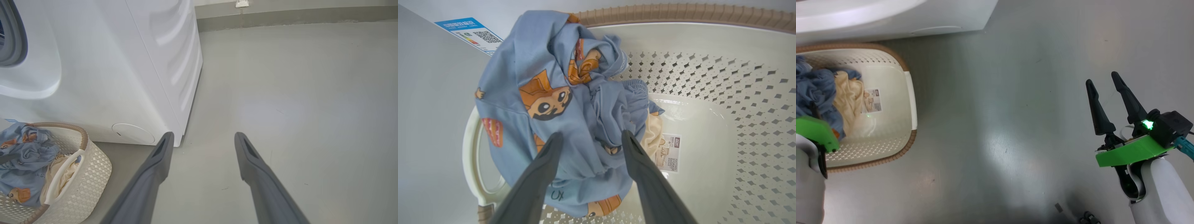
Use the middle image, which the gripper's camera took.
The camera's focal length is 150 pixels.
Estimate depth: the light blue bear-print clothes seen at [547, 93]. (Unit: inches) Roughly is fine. About 4 in.
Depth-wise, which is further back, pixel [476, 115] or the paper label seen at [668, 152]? The paper label seen at [668, 152].
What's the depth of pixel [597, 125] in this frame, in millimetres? About 109 mm.
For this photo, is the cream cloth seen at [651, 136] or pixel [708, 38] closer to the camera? Pixel [708, 38].
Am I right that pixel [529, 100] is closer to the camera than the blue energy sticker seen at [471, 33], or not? Yes.
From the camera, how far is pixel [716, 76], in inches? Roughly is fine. About 7 in.
